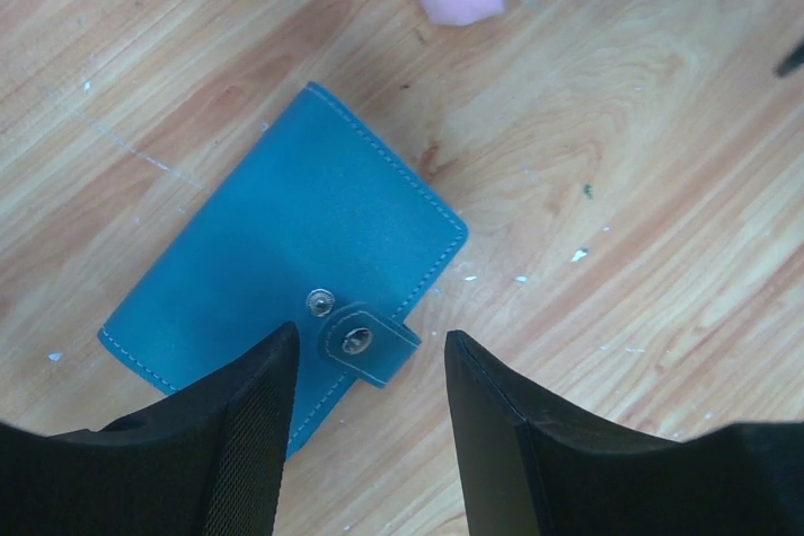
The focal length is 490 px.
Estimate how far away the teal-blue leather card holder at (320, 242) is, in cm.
15.5
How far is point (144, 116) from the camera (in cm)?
15.9
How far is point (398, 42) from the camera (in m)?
0.172
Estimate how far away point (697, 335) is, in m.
0.208
